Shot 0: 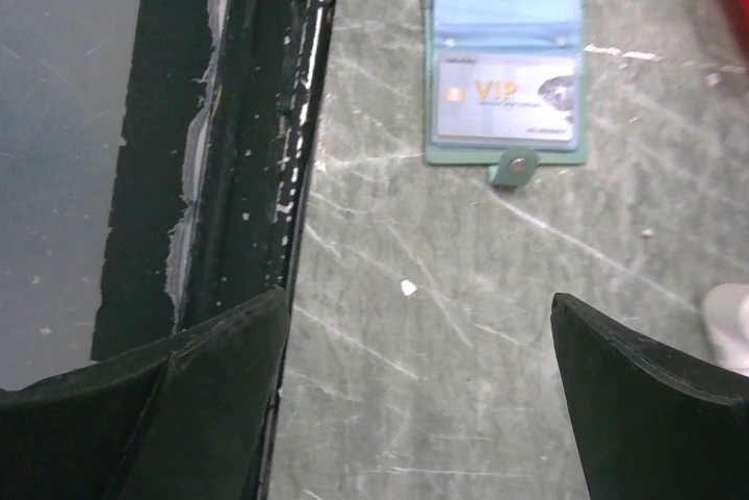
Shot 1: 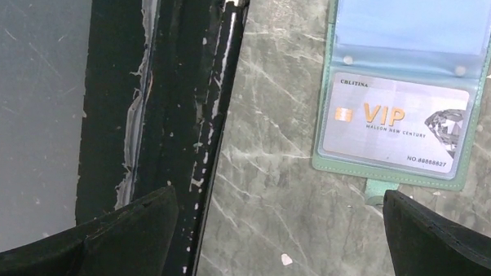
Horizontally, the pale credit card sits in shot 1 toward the right.
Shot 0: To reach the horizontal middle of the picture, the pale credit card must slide left.
